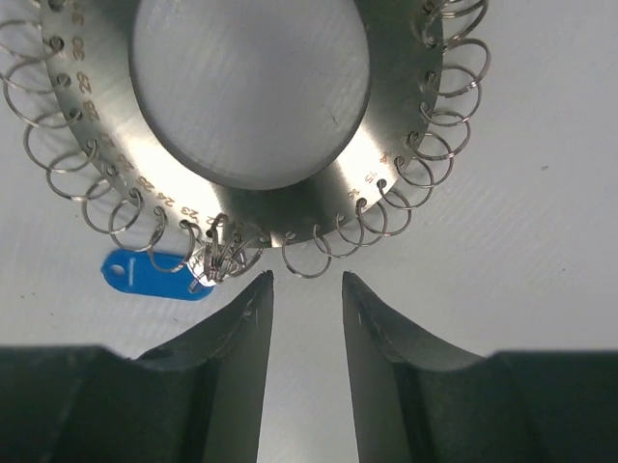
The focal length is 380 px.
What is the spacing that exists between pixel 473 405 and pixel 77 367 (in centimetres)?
4.0

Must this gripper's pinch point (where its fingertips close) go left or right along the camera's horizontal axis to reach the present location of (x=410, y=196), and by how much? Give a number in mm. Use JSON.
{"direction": "right", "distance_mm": 46}

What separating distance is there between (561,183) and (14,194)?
0.773 ft

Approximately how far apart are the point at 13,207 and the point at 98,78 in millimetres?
67

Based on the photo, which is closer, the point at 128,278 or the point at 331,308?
the point at 128,278

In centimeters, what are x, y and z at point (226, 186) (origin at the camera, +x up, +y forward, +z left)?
(2.1, 15.6, 3.5)

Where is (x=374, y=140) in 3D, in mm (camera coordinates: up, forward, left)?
(39, 153, -26)

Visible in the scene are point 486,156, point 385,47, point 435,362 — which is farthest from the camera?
point 486,156

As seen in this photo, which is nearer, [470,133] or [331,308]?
[470,133]

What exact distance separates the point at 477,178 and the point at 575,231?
0.06 metres

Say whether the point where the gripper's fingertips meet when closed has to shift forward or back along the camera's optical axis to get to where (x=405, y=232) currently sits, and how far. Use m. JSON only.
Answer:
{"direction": "forward", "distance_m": 0.026}

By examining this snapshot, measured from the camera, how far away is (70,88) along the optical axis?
0.13 m

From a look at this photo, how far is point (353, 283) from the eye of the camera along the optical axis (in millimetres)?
130

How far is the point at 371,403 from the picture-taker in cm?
8.6

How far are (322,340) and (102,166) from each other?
13.3 cm

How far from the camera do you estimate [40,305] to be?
175 mm

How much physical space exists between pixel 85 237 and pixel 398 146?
139mm

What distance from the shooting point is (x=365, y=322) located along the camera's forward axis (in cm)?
9.5

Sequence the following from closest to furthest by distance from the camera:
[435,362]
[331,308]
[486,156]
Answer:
[435,362] < [486,156] < [331,308]

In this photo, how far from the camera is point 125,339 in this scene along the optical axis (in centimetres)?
18.9

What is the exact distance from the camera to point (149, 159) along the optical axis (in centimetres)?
14.8

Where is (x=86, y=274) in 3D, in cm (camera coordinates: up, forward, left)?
(-1.7, 17.0, 10.2)

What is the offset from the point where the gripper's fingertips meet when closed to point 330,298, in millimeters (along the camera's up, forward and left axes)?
(-14, 40, -12)

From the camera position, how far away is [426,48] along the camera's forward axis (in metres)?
0.14

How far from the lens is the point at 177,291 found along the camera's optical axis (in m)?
0.17

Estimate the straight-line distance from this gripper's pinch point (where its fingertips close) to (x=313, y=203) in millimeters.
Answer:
35

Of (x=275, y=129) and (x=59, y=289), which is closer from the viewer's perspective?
(x=275, y=129)
